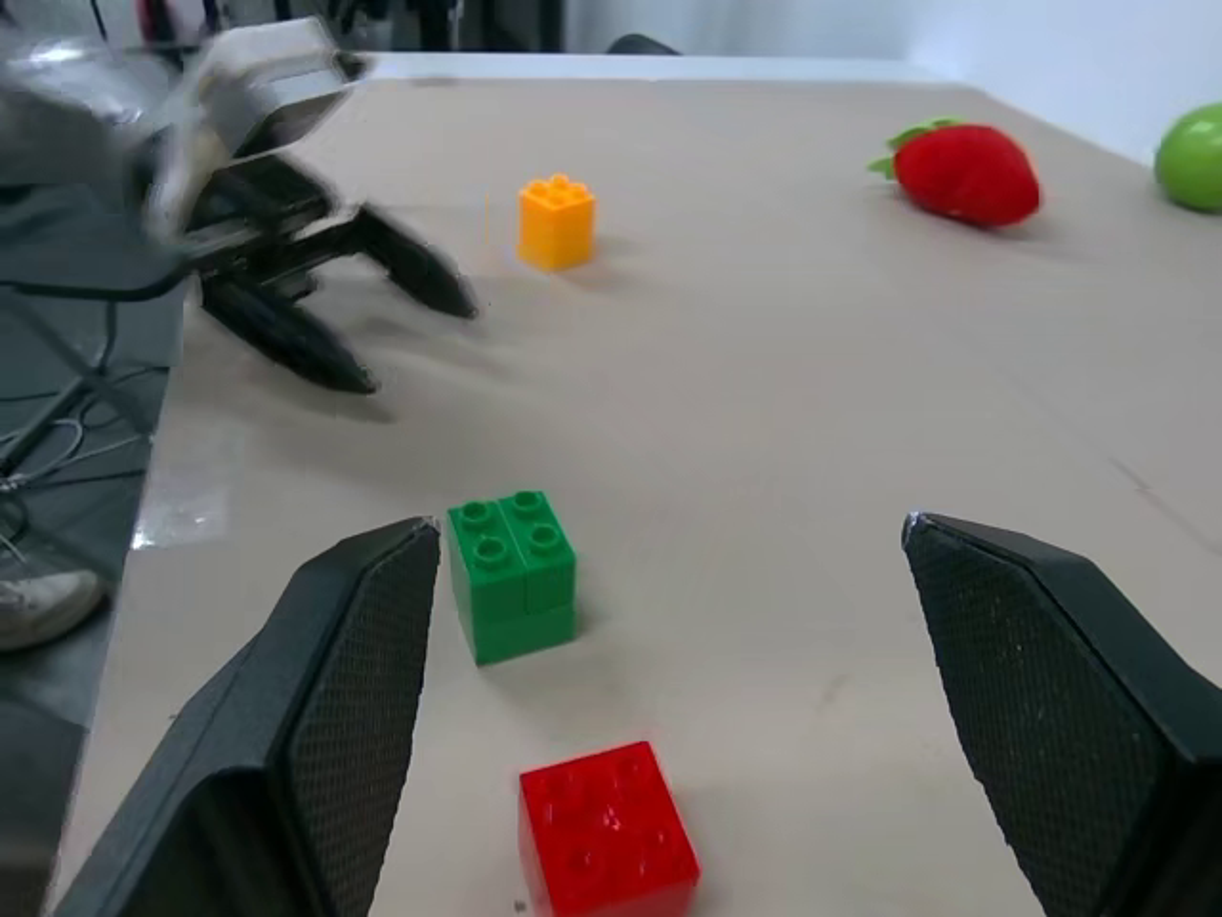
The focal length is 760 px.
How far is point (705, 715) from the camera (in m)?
0.207
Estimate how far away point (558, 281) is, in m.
0.398
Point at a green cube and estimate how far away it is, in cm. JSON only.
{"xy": [512, 575], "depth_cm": 20.0}
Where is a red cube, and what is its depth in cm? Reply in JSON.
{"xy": [606, 833], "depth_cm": 14.9}
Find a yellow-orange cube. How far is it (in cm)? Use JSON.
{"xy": [558, 218], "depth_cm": 38.8}
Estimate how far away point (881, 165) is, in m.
0.536
